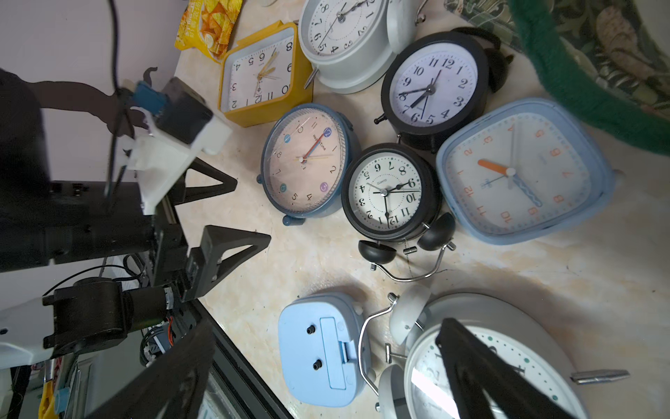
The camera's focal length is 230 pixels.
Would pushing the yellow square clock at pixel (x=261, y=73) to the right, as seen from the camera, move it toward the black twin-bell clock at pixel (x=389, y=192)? yes
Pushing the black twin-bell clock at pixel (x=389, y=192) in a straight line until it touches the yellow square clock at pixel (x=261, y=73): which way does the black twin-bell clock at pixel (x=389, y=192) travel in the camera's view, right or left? left
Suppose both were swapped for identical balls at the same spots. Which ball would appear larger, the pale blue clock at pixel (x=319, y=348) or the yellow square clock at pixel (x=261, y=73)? the pale blue clock
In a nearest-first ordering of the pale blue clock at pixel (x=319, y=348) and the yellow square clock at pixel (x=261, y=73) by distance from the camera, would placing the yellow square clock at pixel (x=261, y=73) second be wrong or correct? correct
